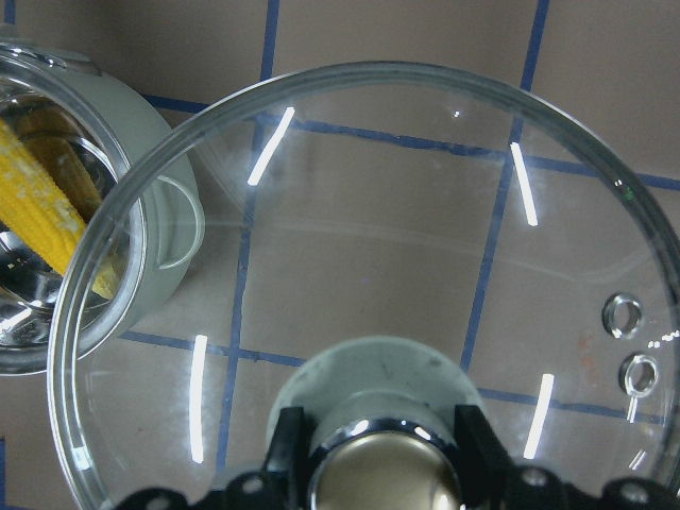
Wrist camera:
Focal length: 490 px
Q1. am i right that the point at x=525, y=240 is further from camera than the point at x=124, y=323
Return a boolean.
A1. True

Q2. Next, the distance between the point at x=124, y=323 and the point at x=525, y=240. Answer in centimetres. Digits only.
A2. 36.0

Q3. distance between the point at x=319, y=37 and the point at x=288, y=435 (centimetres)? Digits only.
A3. 39.3

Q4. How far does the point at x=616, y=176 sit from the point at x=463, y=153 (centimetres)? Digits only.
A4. 28.8

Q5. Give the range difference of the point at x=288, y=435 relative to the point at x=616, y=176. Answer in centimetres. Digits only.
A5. -4.2

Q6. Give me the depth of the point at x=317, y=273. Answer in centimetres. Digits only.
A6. 49.0

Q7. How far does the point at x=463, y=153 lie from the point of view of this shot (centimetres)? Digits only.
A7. 45.8

